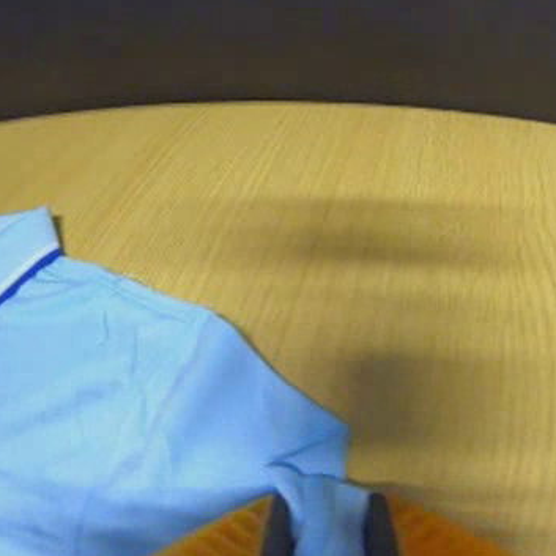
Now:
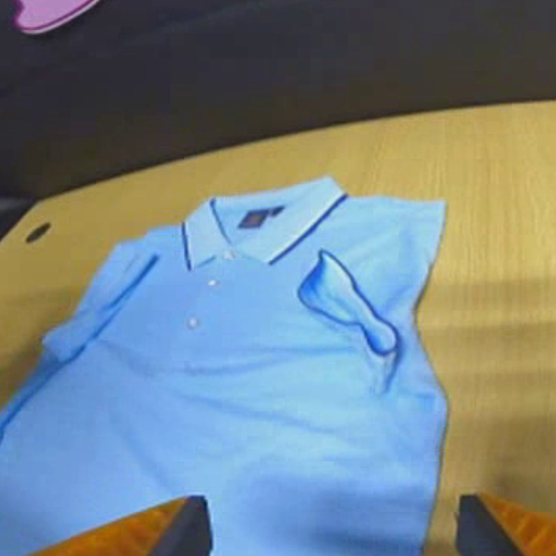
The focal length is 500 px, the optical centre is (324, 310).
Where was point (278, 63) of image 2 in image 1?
out of view
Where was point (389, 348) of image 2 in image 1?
out of view
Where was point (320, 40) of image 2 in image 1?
out of view
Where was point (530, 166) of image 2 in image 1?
[409, 240]
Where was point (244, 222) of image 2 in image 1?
out of view
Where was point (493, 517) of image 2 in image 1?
moved
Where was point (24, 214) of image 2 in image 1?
out of view
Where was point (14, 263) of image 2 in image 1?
out of view
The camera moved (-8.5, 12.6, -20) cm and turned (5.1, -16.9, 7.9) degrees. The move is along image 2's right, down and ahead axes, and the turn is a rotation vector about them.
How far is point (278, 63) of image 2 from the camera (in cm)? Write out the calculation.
Same point in image 1: out of view, so can't triangulate
Depth ≈ 51.8 cm
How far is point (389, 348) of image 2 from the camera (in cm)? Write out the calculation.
Same point in image 1: out of view, so can't triangulate
Depth ≈ 32.8 cm
